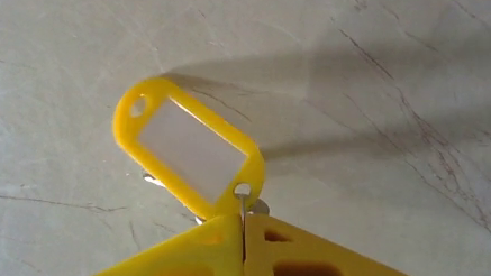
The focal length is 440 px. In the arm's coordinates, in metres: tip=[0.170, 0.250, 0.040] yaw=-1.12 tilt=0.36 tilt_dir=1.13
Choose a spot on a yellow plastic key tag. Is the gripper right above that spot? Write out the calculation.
Yellow plastic key tag: pixel (182, 143)
Where the gripper would land: (262, 194)
Gap right in the picture ≈ -0.022 m
Gap up in the picture ≈ 0.012 m
Picture right, in the arm's axes = (cos(yaw), sin(yaw)) = (cos(-1.12), sin(-1.12)) = (0.436, -0.900)
Picture up, in the arm's axes = (-sin(yaw), cos(yaw)) = (0.900, 0.436)
Move = gap right · picture right + gap up · picture up = -0.022 · (0.436, -0.900) + 0.012 · (0.900, 0.436) = (0.001, 0.025) m
Goal = tip + move = (0.170, 0.250) + (0.001, 0.025) = (0.171, 0.275) m
Length of the move = √(0.001² + 0.025²) = 0.025 m
Lined up (within 0.02 m)? 0.025 ≥ 0.02, so no
